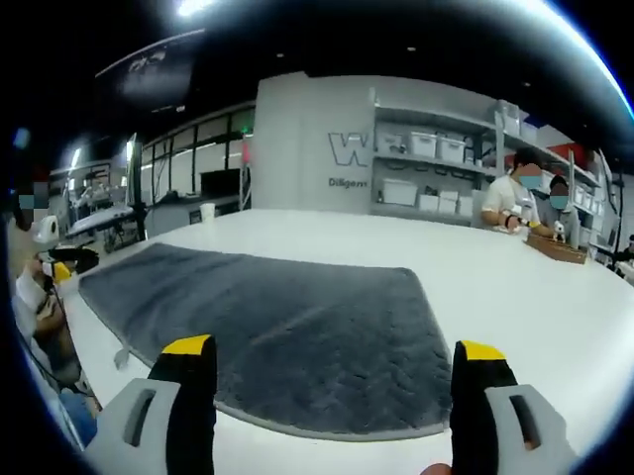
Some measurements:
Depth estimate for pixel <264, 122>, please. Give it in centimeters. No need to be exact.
253 cm
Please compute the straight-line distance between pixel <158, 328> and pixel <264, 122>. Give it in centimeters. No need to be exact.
310 cm
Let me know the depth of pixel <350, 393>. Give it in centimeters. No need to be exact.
15 cm
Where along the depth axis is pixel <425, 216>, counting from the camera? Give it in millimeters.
2501 mm
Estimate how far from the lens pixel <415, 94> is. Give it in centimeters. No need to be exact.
214 cm
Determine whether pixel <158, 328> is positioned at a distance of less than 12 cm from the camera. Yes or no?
No
